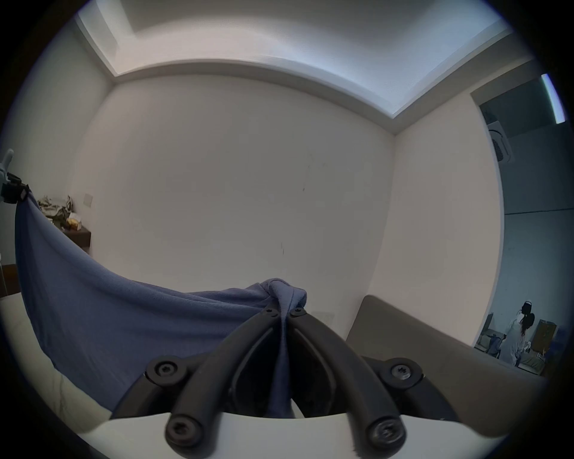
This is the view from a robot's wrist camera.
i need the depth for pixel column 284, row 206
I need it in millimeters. roughly 1032 millimeters
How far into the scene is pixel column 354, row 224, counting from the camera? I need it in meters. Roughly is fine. roughly 1.10 meters
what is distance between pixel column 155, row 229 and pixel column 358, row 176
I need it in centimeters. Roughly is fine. roughly 145 centimeters
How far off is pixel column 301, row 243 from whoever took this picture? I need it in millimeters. roughly 1041 millimeters
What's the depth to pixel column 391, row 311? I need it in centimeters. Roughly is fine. roughly 76 centimeters
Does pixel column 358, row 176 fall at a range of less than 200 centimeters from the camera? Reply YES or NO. YES
